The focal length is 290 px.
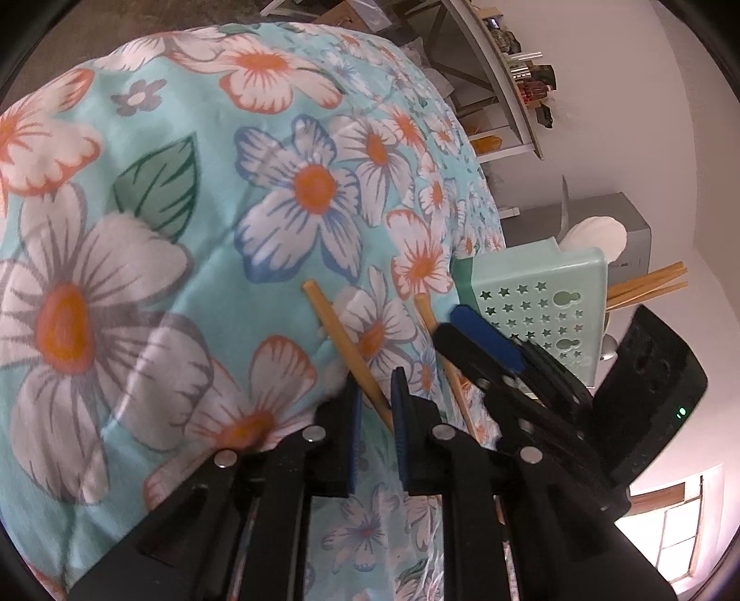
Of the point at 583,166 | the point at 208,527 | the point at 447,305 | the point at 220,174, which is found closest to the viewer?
the point at 208,527

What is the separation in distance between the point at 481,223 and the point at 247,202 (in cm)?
34.8

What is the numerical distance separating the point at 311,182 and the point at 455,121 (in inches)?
13.71

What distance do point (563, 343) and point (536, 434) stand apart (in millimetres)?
162

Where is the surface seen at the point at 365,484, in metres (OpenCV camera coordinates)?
(-0.002, 0.070, 0.101)

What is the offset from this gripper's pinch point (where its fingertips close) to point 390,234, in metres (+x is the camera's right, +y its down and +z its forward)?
(0.010, -0.072, 0.004)

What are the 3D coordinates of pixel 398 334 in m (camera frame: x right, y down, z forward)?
(0.013, 0.010, 0.131)

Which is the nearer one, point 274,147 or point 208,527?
point 208,527

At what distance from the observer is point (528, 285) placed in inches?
7.96

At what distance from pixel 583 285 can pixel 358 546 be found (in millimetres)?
230

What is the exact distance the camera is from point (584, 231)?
0.185 meters

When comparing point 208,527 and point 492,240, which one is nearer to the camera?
point 208,527

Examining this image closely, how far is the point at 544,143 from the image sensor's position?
5.245 feet

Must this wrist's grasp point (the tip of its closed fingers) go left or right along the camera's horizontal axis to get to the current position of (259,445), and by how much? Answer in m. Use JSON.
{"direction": "left", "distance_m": 0.031}

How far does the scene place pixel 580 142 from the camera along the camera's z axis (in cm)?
145.7

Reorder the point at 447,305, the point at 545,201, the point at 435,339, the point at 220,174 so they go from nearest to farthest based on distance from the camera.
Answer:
the point at 220,174, the point at 435,339, the point at 447,305, the point at 545,201

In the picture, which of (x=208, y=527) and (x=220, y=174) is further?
(x=220, y=174)

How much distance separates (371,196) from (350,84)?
8.4 centimetres

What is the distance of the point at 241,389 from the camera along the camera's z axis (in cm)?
6.6

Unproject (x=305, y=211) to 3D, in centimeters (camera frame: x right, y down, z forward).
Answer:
(-2.1, -3.2, 8.6)

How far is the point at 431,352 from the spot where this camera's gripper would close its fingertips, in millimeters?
49

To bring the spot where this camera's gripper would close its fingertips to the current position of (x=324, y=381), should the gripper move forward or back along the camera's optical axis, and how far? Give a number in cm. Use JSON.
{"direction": "back", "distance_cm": 3.8}

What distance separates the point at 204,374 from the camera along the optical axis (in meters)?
0.058

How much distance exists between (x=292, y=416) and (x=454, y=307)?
126 millimetres

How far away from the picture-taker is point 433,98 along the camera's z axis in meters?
0.282

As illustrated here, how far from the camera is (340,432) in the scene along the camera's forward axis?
77 millimetres

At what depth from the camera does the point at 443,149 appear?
0.237 metres
